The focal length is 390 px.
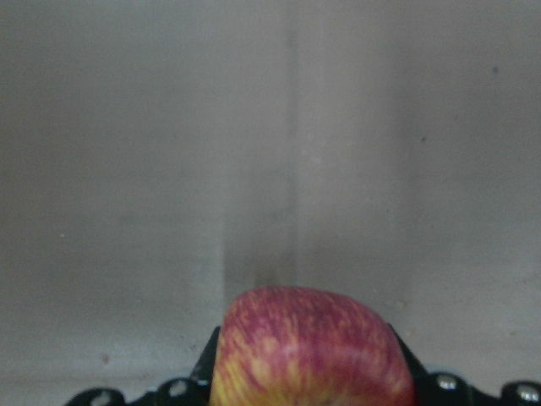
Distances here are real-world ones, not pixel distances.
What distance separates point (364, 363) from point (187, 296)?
0.282ft

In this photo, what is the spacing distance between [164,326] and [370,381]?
96 mm

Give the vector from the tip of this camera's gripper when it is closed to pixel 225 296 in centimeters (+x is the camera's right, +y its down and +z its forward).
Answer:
(-3.3, -1.5, 2.0)

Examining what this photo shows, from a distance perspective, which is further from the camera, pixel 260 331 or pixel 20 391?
pixel 20 391

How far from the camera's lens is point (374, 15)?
0.184 metres

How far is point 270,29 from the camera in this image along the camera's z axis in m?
0.182

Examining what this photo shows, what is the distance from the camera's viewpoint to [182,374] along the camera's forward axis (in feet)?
0.588

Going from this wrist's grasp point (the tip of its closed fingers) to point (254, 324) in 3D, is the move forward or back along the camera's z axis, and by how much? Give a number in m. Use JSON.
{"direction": "back", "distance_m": 0.019}

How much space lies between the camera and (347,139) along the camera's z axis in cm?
18.3

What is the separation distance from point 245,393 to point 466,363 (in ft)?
0.380

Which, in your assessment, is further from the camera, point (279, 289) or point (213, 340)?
point (279, 289)

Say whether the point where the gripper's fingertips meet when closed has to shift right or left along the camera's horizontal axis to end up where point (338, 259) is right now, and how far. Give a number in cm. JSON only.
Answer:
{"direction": "right", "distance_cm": 1.9}

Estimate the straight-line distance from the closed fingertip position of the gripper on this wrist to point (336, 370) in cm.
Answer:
3.3

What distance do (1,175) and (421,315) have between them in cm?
20.4

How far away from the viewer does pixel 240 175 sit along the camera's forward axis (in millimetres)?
181

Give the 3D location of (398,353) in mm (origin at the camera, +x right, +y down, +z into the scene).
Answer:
(40, 48, 124)

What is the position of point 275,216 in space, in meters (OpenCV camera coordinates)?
(0.001, 0.006, 0.181)

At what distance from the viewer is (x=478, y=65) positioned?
185mm

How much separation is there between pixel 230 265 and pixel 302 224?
0.124 ft

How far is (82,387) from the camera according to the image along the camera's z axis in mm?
178

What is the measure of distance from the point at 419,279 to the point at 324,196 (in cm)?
5.9

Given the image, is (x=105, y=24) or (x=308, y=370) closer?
(x=308, y=370)

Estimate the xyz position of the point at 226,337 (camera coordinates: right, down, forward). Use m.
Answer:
(-0.017, 0.049, 0.142)

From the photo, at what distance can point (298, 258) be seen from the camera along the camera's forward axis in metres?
0.181

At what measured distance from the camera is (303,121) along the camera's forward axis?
18.2cm
